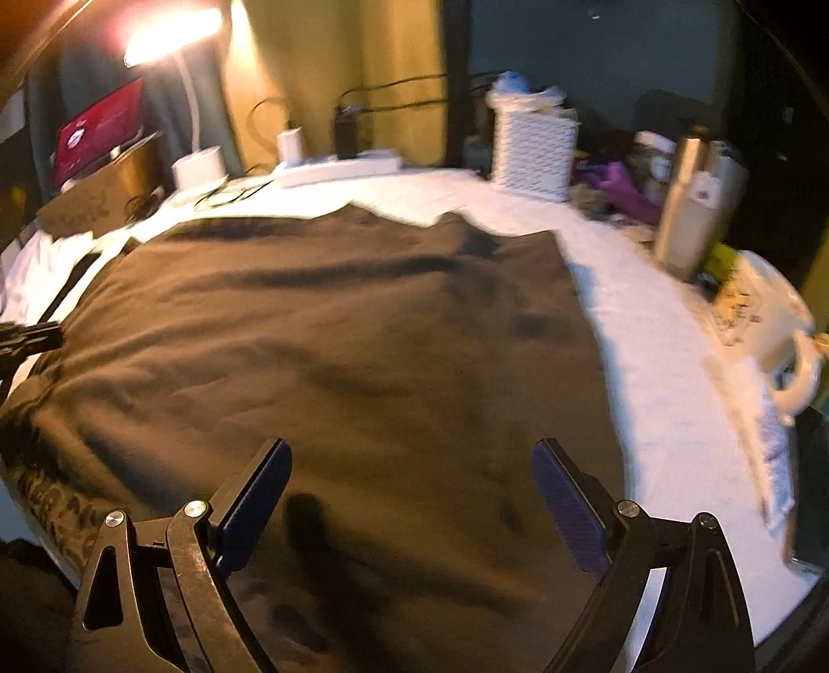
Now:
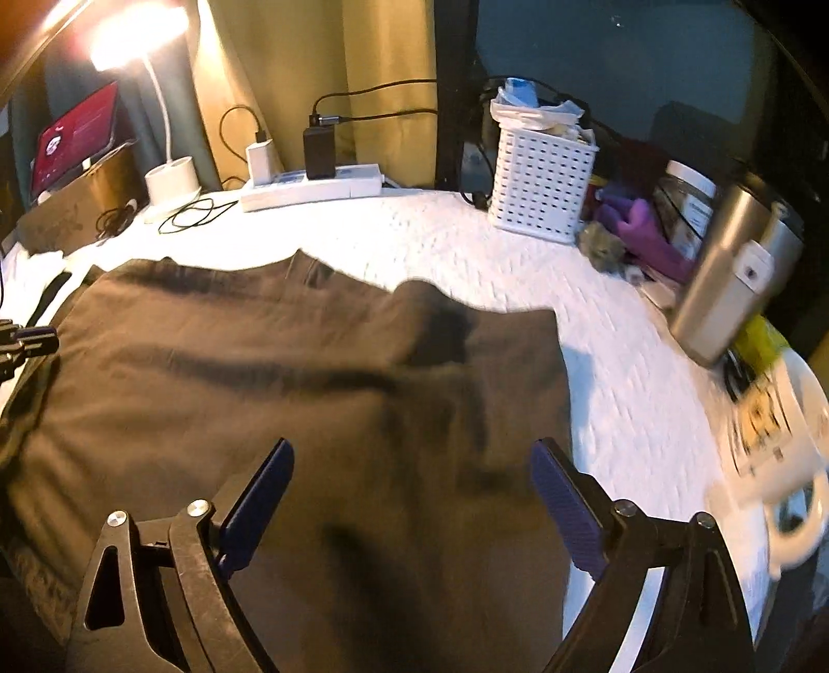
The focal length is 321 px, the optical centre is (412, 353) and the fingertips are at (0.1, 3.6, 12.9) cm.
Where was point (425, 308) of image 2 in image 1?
[464, 230]
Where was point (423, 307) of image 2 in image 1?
[463, 229]
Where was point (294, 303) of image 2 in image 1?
[350, 237]
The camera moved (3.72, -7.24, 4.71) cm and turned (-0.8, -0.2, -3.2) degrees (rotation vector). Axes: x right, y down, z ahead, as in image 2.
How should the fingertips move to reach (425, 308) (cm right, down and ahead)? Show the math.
Same point in image 1: (464, 230)
Lens distortion: too large to triangulate
Depth by eye ≈ 19.2 cm
Right of the camera = (x − centre x) × depth ÷ focal length = (425 − 412) × 19.2 ÷ 321 = 0.8 cm
Down from the camera = (y − centre y) × depth ÷ focal length = (308 − 353) × 19.2 ÷ 321 = -2.7 cm
From the fingertips = (right, down, depth) − fingertips = (0.8, -2.7, 19.2) − (0.1, 3.6, 12.9) = (0.7, -6.3, 6.3) cm
Between the fingers? no
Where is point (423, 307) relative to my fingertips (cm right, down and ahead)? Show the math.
Same point in image 1: (463, 229)
Lens distortion: too large to triangulate
Depth by eye ≈ 19.2 cm
Right of the camera = (x − centre x) × depth ÷ focal length = (423 − 412) × 19.2 ÷ 321 = 0.7 cm
Down from the camera = (y − centre y) × depth ÷ focal length = (307 − 353) × 19.2 ÷ 321 = -2.8 cm
From the fingertips = (right, down, depth) − fingertips = (0.7, -2.8, 19.2) − (0.1, 3.6, 12.9) = (0.6, -6.4, 6.3) cm
Between the fingers? no
